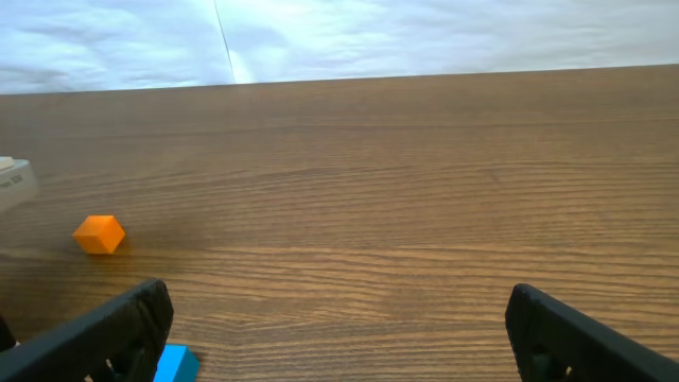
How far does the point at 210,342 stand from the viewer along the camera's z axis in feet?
0.835

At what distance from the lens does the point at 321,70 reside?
606mm

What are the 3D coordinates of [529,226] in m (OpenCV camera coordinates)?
(0.178, 0.030, 0.320)

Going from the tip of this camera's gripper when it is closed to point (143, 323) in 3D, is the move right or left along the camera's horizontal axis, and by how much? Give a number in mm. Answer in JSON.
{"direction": "left", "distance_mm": 48}

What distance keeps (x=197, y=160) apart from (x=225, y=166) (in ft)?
0.140

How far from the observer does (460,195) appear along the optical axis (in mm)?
359

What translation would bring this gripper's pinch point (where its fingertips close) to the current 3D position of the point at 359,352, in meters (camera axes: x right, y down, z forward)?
(0.015, 0.080, 0.143)

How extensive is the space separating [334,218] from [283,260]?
0.225ft

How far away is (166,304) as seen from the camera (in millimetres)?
97

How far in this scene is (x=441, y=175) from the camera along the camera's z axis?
1.273ft

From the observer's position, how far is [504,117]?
475 mm

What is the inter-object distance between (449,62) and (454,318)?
466 millimetres

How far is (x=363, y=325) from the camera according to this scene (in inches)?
10.13

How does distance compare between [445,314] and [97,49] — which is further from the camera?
[97,49]

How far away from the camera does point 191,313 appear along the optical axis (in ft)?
0.901

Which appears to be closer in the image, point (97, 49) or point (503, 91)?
point (503, 91)

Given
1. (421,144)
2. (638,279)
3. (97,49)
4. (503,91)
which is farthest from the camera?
(97,49)

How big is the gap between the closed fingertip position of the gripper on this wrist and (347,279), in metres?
0.195

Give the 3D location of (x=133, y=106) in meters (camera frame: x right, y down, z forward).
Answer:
(-0.350, -0.150, 0.590)

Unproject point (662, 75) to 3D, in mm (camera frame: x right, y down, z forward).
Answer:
(503, -184, 536)

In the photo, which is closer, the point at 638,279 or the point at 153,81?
the point at 638,279

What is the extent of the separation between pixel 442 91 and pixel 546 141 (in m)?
0.182

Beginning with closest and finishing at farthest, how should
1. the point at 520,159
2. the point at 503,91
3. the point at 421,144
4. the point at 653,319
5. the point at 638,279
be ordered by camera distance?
the point at 653,319 < the point at 638,279 < the point at 520,159 < the point at 421,144 < the point at 503,91

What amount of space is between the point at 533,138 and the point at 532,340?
1.348 ft

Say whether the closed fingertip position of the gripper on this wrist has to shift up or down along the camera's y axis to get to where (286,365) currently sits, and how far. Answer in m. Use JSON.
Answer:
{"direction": "down", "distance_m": 0.087}

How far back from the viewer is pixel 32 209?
395 millimetres

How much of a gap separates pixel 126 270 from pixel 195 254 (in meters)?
0.061
